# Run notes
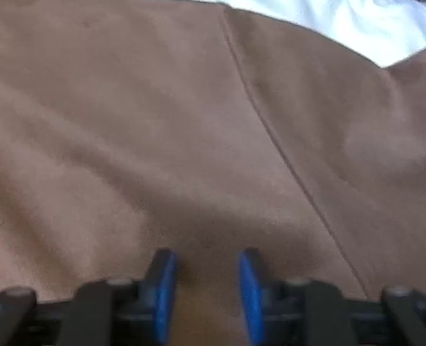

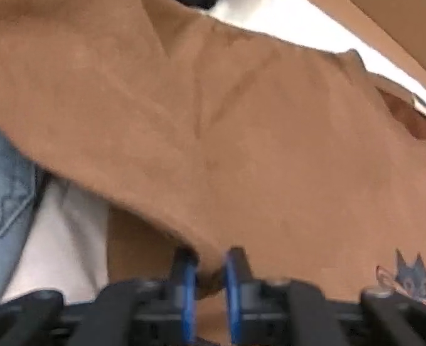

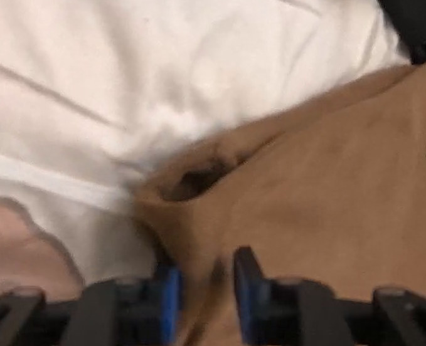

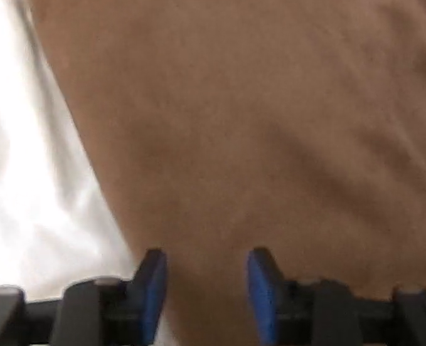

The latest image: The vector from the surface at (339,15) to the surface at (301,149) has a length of 8.8 centimeters.
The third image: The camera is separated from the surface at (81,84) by 13.6 centimeters.
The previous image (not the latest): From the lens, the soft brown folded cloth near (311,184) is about 21.6 centimeters away.
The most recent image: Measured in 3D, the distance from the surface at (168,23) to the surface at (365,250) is 14.9 centimeters.
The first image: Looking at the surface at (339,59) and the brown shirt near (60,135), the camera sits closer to the brown shirt near (60,135).
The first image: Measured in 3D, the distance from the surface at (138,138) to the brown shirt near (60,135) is 3.1 centimeters.
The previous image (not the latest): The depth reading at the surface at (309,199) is 21.9 centimeters.
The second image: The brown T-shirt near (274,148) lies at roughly 32.3 centimeters from the camera.
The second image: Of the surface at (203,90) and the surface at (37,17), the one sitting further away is the surface at (203,90).
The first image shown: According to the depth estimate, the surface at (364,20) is 27.2 centimeters from the camera.
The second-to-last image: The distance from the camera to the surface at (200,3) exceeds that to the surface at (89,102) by 2.5 centimeters.
